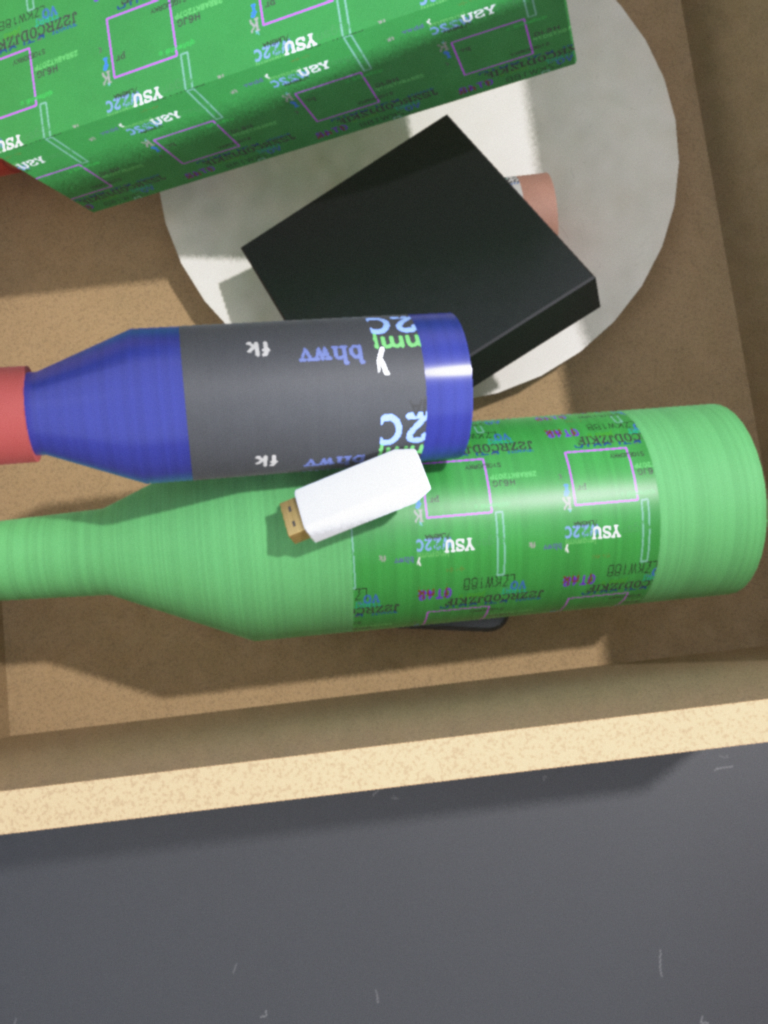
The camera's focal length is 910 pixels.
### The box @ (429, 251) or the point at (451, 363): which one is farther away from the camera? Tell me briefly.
The box @ (429, 251), by depth.

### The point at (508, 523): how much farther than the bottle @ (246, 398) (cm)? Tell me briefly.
4.3 cm, approximately.

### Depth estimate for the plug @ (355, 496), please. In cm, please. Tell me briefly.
Roughly 28.6 cm from the viewpoint.

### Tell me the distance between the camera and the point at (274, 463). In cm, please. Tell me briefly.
28.7 cm from the camera.

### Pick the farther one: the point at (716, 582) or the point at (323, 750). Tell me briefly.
The point at (716, 582) is further away.

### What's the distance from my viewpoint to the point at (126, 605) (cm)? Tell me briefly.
Somewhere near 44.4 cm.

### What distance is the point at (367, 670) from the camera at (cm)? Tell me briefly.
It's about 44.0 cm away.

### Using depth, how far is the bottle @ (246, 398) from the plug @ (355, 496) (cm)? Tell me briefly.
It comes to 4.5 cm.

